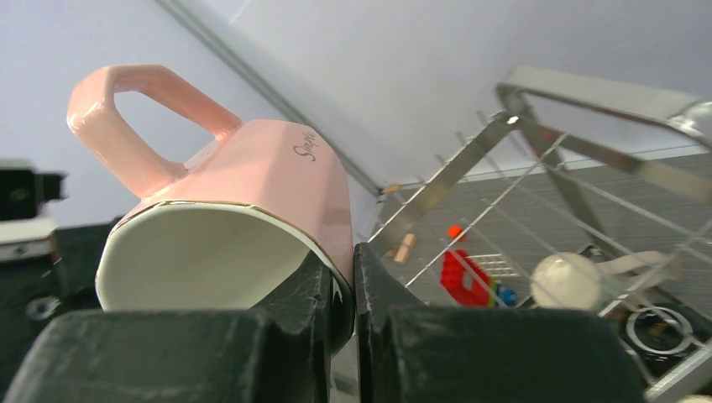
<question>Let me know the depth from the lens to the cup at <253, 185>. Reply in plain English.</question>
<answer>Its depth is about 11.1 cm.</answer>
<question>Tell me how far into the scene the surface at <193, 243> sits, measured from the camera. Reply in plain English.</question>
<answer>About 14.4 cm.</answer>
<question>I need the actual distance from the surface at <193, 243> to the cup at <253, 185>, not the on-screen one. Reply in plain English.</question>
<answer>They're about 5.1 cm apart.</answer>
